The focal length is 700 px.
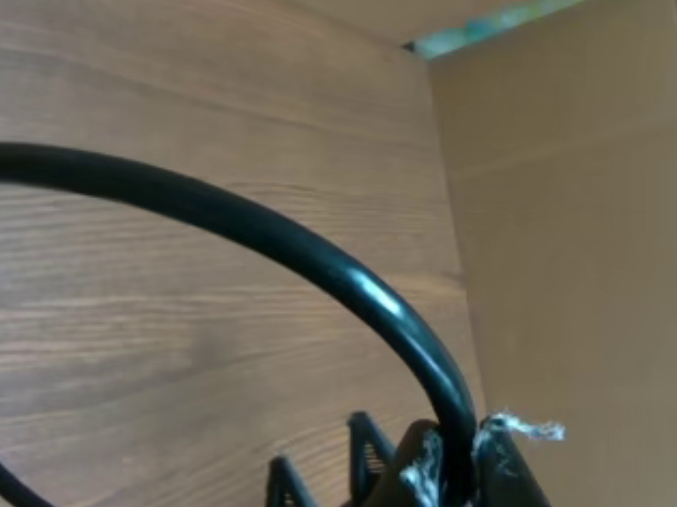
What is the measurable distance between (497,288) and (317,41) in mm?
476

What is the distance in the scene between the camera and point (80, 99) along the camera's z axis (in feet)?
2.27

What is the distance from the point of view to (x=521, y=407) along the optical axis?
1.09 meters

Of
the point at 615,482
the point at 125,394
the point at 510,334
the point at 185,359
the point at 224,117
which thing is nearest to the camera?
the point at 125,394

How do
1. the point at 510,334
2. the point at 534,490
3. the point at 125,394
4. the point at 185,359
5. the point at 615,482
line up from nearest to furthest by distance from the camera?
the point at 534,490 → the point at 125,394 → the point at 185,359 → the point at 615,482 → the point at 510,334

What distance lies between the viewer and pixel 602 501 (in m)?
1.01

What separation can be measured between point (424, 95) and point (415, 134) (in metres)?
0.09

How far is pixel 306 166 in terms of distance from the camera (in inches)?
35.72

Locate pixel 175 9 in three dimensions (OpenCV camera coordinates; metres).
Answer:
(-0.176, -0.269, 0.794)

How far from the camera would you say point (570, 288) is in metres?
1.04

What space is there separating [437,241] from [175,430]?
0.55 meters

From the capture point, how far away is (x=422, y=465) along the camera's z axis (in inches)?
3.10

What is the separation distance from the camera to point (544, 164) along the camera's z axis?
1.06m

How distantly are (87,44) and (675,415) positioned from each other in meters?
0.87

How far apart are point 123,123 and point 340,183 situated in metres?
0.32

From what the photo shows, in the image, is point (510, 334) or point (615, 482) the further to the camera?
point (510, 334)

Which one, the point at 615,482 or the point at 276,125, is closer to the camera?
the point at 276,125

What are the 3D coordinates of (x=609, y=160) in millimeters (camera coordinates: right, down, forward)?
(405, -140, 990)

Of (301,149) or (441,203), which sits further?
(441,203)

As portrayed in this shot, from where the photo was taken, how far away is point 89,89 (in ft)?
2.29

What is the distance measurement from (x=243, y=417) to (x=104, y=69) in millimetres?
373

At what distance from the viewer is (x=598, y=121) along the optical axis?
1.00 meters

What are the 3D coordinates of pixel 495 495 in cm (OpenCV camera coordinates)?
(1.6, 2.5, 7.1)
